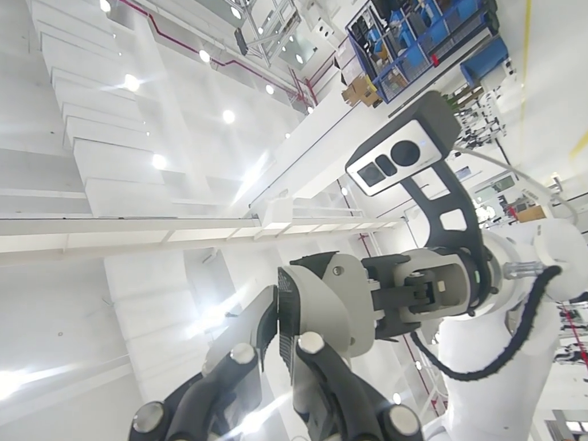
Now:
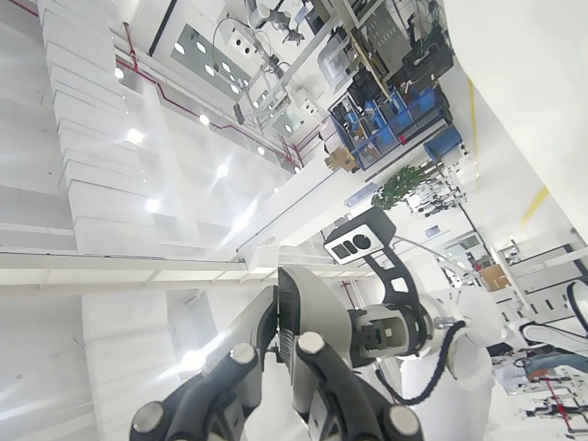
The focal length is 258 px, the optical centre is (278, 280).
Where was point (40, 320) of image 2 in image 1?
[69, 283]
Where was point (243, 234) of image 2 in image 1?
[255, 188]
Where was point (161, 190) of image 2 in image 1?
[167, 144]
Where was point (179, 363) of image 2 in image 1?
[202, 318]
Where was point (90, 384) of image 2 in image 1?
[124, 339]
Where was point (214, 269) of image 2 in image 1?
[227, 226]
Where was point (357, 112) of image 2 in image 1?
[380, 28]
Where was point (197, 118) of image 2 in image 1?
[196, 54]
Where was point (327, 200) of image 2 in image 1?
[344, 144]
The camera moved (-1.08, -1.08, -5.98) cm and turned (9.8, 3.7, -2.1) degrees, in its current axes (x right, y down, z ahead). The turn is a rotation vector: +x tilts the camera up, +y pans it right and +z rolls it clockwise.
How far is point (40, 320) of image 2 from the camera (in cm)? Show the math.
In image 1: (69, 283)
Lens distortion: small
With the camera's turn undone = (69, 283) rotated by (-9.8, -3.7, 2.1) degrees = (36, 321)
Disparity in x = 36 - 40 = -4 px, too small to triangulate
Estimated depth: about 391.0 cm
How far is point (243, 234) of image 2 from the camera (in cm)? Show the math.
In image 1: (255, 188)
Lens distortion: small
With the camera's turn undone = (255, 188) rotated by (-9.8, -3.7, 2.1) degrees = (242, 234)
Disparity in x = 242 - 243 = -1 px, too small to triangulate
Estimated depth: about 667.5 cm
